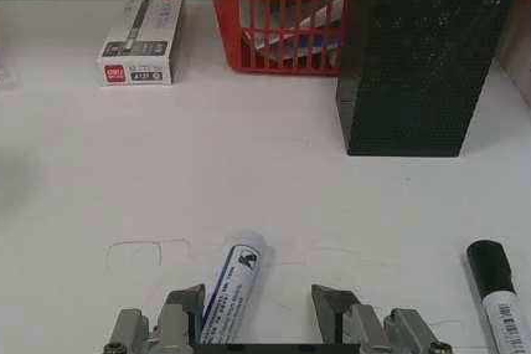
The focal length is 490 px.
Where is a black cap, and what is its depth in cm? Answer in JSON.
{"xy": [491, 270], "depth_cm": 22.5}
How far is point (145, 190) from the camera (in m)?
0.295
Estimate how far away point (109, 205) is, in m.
0.285
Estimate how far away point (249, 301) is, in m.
0.233
